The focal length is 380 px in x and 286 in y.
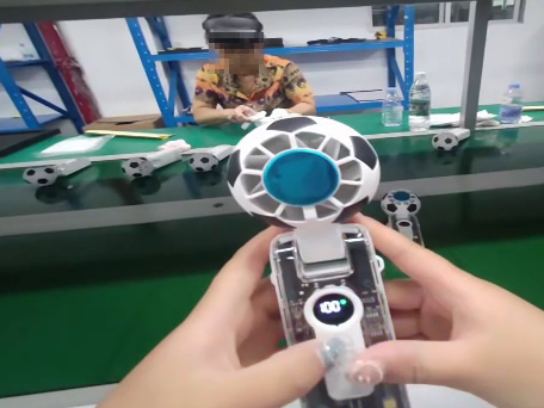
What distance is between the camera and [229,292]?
0.548 feet

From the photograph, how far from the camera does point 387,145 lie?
127.9cm

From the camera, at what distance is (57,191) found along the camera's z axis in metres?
1.047

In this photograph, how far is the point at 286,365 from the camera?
0.141 meters

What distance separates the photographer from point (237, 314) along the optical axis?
0.538ft

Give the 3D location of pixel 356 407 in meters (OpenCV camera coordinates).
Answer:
(0.037, 0.112, 0.169)

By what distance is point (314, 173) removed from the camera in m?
0.140

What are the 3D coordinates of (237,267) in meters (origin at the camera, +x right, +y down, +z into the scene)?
(-0.013, 0.035, 0.174)

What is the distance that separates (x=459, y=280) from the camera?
6.31 inches

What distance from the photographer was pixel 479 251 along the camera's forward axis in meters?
0.490

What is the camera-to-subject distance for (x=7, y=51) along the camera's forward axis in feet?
11.744
